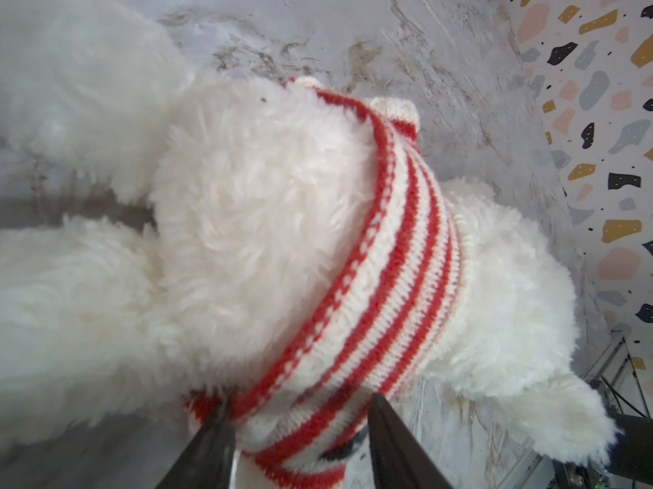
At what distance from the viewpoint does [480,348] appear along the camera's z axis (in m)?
0.124

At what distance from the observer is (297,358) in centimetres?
7.6

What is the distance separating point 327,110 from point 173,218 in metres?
0.061

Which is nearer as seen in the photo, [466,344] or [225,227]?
[225,227]

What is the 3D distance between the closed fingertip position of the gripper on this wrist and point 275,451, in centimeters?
1.2

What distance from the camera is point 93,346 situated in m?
0.070

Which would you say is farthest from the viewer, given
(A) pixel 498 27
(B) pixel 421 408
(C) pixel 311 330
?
(A) pixel 498 27

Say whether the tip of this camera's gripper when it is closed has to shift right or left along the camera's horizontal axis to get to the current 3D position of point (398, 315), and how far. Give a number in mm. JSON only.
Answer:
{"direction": "right", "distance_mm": 32}

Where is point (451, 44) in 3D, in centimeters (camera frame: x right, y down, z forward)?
(16.8, -25.5, 40.7)

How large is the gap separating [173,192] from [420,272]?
0.268 feet

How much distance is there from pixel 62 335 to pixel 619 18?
2.855ft

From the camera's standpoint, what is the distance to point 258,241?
80 millimetres

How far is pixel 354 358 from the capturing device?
0.280 feet

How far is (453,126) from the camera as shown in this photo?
13.91 inches

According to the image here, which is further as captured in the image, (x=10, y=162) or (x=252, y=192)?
(x=10, y=162)

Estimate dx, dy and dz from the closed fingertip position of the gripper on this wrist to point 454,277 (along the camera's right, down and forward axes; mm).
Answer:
(57, -43, 17)

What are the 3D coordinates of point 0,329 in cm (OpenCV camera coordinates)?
(-7.7, 1.9, 5.7)

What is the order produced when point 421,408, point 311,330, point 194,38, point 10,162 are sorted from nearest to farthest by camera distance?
point 311,330 < point 10,162 < point 194,38 < point 421,408

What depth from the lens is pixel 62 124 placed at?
88mm

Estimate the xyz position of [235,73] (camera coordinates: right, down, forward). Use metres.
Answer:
(-0.060, -0.104, 0.179)

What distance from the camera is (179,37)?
0.161 meters

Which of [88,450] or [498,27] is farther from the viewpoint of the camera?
[498,27]

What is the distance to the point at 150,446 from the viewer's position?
0.108 metres

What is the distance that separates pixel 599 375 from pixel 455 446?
0.384 metres

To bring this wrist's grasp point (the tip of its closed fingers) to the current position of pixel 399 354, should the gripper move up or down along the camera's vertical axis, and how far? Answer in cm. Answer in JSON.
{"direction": "up", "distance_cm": 2.0}

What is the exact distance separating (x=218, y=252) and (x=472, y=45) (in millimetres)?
532

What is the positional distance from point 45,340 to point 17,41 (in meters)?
0.084
